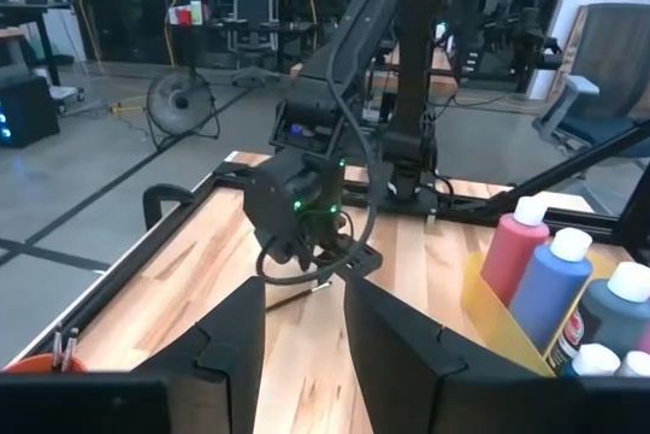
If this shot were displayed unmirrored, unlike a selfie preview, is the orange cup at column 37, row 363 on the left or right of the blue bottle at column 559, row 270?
left
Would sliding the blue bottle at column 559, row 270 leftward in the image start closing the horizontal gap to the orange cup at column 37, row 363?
yes
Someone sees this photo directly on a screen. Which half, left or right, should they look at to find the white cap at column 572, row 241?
right
